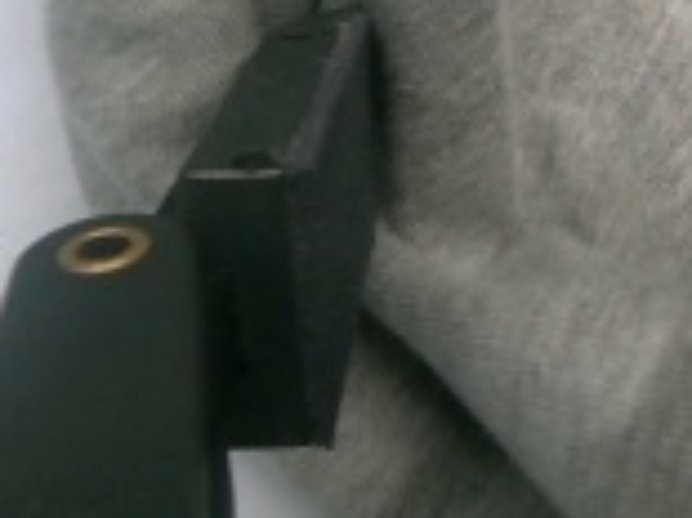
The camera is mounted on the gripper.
Question: What's the distance between the spot at [404, 497] and the spot at [189, 323]? Report lengths in cm. Just the number.
Answer: 3.2

Question: What's the distance between the spot at [2, 145] and the spot at [430, 185]? Report lengths in cm. Just the number.
Answer: 5.1

Question: What's the distance between the spot at [359, 413] and the spot at [162, 33]? Report lengths in cm. Just the number.
Answer: 4.0

